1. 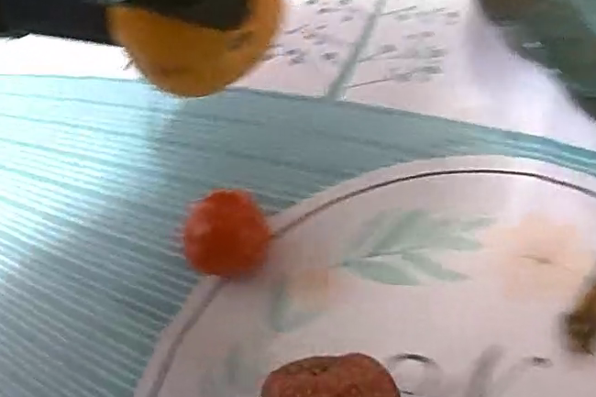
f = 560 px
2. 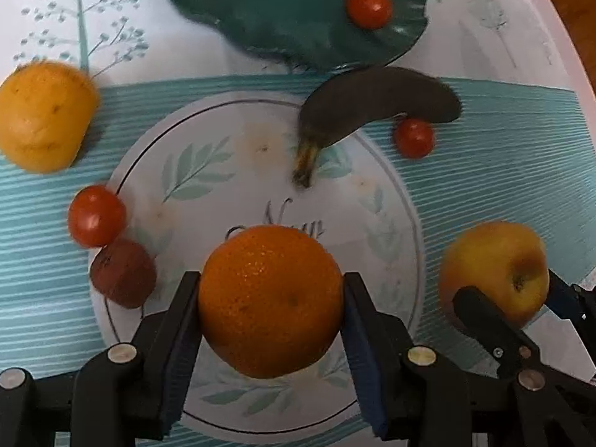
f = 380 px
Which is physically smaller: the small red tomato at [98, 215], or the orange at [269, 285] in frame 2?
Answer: The small red tomato
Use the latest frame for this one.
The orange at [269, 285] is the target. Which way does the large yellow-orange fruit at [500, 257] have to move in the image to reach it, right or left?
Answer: Left
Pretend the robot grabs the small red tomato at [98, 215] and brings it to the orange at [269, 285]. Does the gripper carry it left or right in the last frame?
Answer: Right
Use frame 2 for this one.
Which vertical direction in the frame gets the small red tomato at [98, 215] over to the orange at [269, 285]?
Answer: Down
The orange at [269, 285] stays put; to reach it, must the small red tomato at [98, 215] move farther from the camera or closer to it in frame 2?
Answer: Closer
